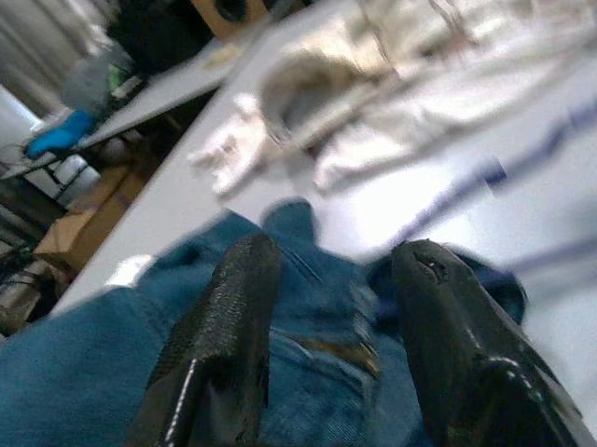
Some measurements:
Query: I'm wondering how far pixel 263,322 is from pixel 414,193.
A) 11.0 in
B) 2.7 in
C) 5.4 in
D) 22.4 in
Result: A
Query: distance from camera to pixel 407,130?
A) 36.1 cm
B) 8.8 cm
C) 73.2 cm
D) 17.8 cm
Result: A
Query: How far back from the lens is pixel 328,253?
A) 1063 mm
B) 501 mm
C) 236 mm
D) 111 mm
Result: C
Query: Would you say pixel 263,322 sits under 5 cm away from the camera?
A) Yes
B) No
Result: B
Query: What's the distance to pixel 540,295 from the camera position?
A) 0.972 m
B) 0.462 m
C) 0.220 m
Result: C
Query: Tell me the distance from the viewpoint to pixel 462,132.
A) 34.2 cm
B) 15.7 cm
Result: A
